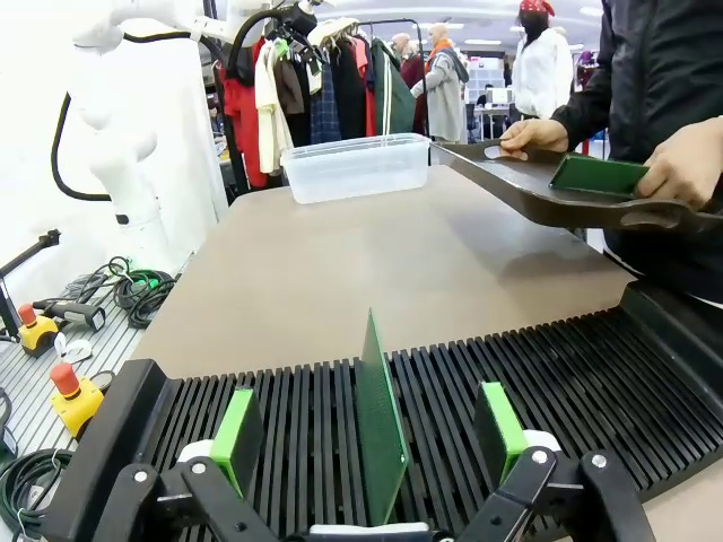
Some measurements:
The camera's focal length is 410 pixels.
the spot at pixel column 226, row 439 vs the spot at pixel column 430, row 281, which is further away
Tell me briefly.
The spot at pixel column 430, row 281 is further away.
the spot at pixel column 473, row 107 vs the spot at pixel column 556, row 326, which is further away
Tell me briefly.
The spot at pixel column 473, row 107 is further away.
the spot at pixel column 140, row 263 vs the spot at pixel column 461, row 92, which is further away
Tell me briefly.
The spot at pixel column 461, row 92 is further away.
Checking: how far is the spot at pixel column 58, row 460 from my camera right now (centimetres)? Tell me briefly.
38.3 centimeters from the camera.
Find the real distance, not the image one, between the spot at pixel column 556, row 326 and the spot at pixel column 140, row 263. I need it in centimetres. Tell me briefly.
Around 91.4 centimeters, point to point.
Can you estimate how far the spot at pixel column 226, row 439 is from the spot at pixel column 473, row 107 (centimetres)? Tell me briefly.
Just about 760.3 centimeters.
